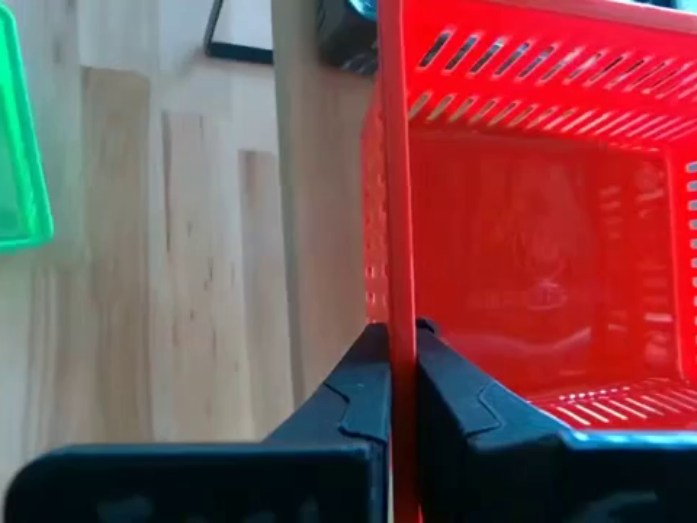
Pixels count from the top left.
Input: Quick check: how far is the spot at 597,195 from the red basket seen at 545,218?
Output: 2.9 centimetres
Input: Tell me how far into the scene the red basket seen at 545,218 sits, measured from the camera.
Output: 20.4 centimetres
Input: Is the spot at 597,195 out past 10 centimetres from the camera? Yes or no?
Output: Yes
Input: The spot at 601,278: more than 40 centimetres from the lens or not? Yes or no?
Output: No
Input: Give the depth of the spot at 204,368 relative to the camera.
Output: 30.4 centimetres
Input: How far is the spot at 60,179 from me, looking through this camera?
Output: 27.3 centimetres
